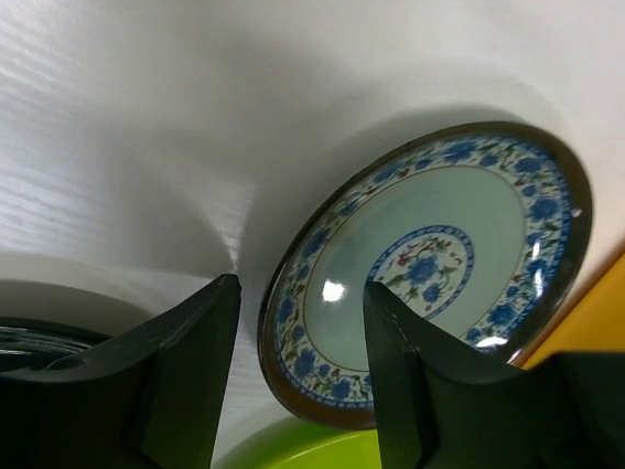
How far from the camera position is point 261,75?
122 mm

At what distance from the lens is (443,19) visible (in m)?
0.132

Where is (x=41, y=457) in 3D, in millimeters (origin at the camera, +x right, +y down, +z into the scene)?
(-32, 26, 51)

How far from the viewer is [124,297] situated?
0.469 feet

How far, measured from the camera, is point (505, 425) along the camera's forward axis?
45 millimetres

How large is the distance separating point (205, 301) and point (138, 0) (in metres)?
0.076

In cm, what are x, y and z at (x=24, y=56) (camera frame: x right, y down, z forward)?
(-6.7, -4.2, 10.2)

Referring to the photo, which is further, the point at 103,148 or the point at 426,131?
the point at 426,131

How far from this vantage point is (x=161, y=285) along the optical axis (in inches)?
5.73

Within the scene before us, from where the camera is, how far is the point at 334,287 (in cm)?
17.0

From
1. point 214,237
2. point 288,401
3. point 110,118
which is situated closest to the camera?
point 110,118

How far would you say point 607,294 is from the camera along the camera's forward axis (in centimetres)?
22.3

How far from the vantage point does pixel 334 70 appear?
12.8 cm

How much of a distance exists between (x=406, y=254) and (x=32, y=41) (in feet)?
0.449

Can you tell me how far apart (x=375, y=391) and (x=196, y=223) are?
74 mm

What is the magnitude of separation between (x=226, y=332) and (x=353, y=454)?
0.142 m

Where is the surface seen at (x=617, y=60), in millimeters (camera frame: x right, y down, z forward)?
(116, -66, 163)

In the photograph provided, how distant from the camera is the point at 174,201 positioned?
13.2cm

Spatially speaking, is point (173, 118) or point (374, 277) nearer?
point (173, 118)

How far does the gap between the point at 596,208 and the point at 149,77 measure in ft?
0.668

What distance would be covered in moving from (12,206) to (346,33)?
104 millimetres

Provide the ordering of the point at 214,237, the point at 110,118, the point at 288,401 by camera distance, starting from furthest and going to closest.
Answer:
1. the point at 288,401
2. the point at 214,237
3. the point at 110,118

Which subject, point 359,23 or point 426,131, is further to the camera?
point 426,131
